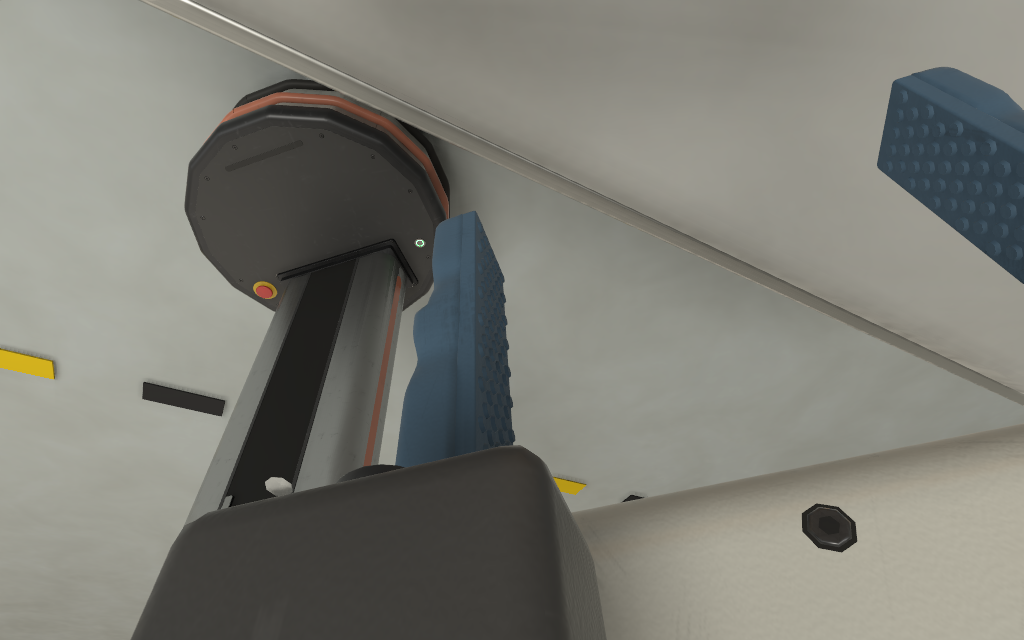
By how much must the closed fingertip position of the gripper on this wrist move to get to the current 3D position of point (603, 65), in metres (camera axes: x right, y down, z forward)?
(0.054, -0.114, 0.135)

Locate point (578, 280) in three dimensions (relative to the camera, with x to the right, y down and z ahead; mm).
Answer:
(187, -111, 1432)

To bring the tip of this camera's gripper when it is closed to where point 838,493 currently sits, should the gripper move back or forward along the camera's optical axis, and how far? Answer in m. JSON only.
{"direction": "back", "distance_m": 0.088}

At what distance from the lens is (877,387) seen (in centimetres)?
184.2

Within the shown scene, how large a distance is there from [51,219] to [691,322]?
1.710 metres

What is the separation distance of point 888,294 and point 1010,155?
14.58 inches

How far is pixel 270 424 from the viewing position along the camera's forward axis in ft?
2.493

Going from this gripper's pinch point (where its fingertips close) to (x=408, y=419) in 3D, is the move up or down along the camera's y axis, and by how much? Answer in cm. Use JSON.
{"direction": "down", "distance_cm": 3.7}

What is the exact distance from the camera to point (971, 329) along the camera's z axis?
427 millimetres

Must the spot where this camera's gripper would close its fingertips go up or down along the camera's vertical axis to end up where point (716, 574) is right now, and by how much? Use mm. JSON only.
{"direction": "down", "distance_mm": 43}

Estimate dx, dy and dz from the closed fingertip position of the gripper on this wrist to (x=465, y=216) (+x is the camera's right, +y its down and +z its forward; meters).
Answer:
(-0.006, -0.005, -0.008)

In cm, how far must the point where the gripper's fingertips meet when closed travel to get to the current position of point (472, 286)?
3.3

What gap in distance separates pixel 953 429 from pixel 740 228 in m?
2.416

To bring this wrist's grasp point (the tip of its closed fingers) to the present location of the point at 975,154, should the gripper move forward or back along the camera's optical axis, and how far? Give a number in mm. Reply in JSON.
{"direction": "back", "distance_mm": 40}

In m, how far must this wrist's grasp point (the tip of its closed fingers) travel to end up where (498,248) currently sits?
1.221

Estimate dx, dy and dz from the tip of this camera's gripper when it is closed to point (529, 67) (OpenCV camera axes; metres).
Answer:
(0.014, -0.113, 0.134)

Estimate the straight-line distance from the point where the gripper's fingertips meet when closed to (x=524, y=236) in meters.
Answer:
1.204

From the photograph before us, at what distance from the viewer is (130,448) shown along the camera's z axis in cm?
186.4

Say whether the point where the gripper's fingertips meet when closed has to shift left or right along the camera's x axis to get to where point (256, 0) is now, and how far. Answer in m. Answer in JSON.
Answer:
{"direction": "left", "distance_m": 0.118}

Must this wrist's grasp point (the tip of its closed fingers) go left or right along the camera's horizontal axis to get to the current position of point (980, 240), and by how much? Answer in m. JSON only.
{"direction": "right", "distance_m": 0.096}
